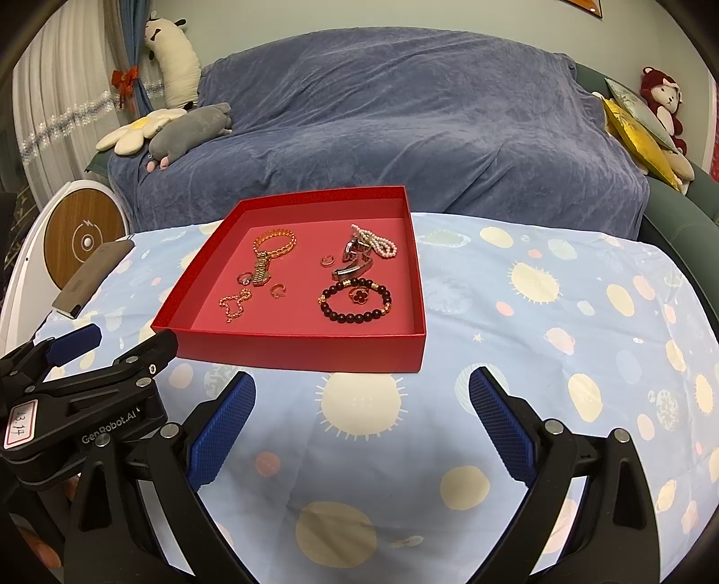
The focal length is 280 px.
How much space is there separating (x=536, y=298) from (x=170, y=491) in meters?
0.316

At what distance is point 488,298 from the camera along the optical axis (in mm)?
256

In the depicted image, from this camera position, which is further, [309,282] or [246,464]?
[309,282]

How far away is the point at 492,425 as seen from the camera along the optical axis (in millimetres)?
81

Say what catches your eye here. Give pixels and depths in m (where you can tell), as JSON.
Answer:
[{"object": "dark bead bracelet", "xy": [355, 301]}, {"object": "red tray", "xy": [292, 348], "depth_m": 0.195}]

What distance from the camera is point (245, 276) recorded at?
0.313 m

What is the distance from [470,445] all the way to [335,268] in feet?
0.738

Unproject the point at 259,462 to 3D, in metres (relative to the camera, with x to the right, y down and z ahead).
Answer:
(-0.072, 0.123, 0.162)

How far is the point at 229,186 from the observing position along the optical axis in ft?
2.641

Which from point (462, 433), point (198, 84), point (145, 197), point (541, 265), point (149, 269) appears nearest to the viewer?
point (462, 433)

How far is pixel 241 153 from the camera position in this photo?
786 mm

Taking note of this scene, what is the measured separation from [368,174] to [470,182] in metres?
0.293

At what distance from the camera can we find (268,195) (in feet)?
2.667

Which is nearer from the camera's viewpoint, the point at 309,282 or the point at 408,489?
the point at 408,489

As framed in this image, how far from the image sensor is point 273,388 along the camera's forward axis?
208 mm

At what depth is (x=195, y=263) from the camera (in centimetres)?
27.0

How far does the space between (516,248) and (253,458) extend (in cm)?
36.3

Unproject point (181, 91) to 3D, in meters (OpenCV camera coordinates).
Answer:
(-1.093, -1.230, 1.094)
